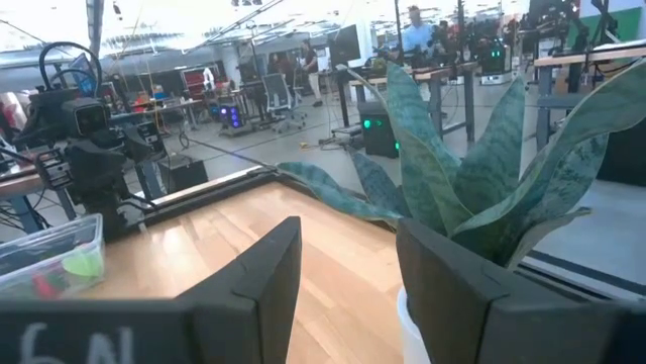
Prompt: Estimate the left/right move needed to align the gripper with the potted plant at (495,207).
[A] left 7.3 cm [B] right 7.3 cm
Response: [B]

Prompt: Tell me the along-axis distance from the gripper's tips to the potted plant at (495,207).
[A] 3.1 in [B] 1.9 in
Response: [B]

